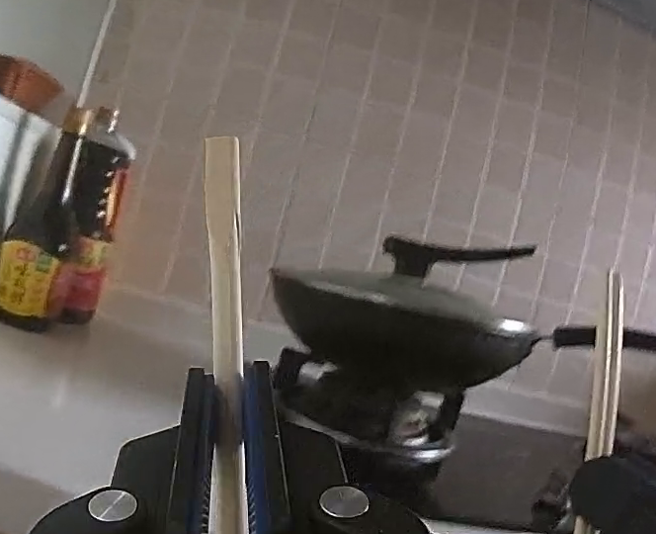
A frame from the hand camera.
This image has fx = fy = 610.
Input: Report the depth value at point [425, 392].
A: 51.6 in
B: 35.9 in
C: 25.0 in
Output: C
Input: How much distance separates the camera from the soy sauce bottles located at [60, 245]?
A: 11.7 in
B: 25.5 in
Output: B
Input: The single flat wooden stick located at [225, 275]: less than 10 in from camera?
A: No
B: Yes
Output: B
Input: Work out which of point [276, 333] and point [24, 201] is closer to the camera.
A: point [276, 333]
B: point [24, 201]
Output: B
Input: Can you tell how far point [591, 477] is from the camera?
A: 6.1 in
B: 0.7 in
C: 1.4 in
D: 2.9 in
Output: A
Input: Report the depth value at point [262, 121].
A: 18.5 in
B: 35.8 in
C: 69.5 in
Output: B
